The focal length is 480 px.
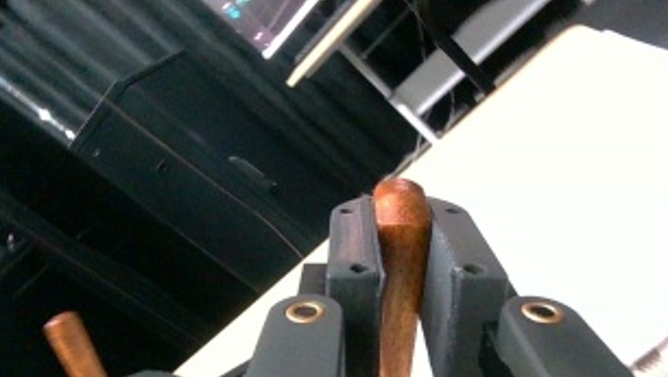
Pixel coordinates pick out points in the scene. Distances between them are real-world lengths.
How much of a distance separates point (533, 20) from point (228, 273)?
1674 mm

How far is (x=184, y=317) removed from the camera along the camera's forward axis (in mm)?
1644

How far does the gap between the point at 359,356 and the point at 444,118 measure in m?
2.322

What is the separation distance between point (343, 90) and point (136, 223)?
1158mm

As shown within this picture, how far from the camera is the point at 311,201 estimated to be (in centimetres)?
204.8

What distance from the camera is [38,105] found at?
236.0cm

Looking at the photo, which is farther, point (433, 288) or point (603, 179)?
point (603, 179)

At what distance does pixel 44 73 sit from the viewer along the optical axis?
2292 millimetres

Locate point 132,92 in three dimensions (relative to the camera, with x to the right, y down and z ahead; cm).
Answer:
(-67.5, -32.0, 162.9)

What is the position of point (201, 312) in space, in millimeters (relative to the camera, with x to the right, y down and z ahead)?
(-474, 449, 1698)

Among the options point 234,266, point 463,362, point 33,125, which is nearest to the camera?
point 463,362

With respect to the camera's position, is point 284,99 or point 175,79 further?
point 284,99

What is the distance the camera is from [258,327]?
0.636 meters

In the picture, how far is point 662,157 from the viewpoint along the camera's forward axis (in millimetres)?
265

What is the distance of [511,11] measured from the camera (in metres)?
1.818

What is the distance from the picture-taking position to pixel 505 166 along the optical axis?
0.422 meters

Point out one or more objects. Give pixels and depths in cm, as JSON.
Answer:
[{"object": "fork handle", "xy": [400, 273], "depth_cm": 9.6}]
